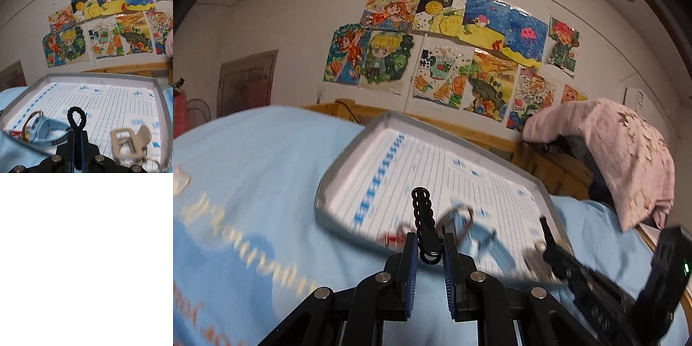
How far off is pixel 12,73 from whoever took this picture in m? Round it. Reply in plain English.
1.62 meters.
Quick one: depth of pixel 42,111 in m? Round it. Reply in plain English.
I'd say 0.27 meters.
How far back from the lens is pixel 146,165 in m? Round it. Reply in plain English.
That's 0.12 meters.
please estimate depth for pixel 103,7
[m] Round it. Reply in plain English.
About 0.92 meters from the camera.
camera distance: pixel 144,94 less than pixel 32,7?
Yes
Depth of pixel 39,141 from the viewer in m? Round it. Reply in plain English.
It's about 0.16 meters away.
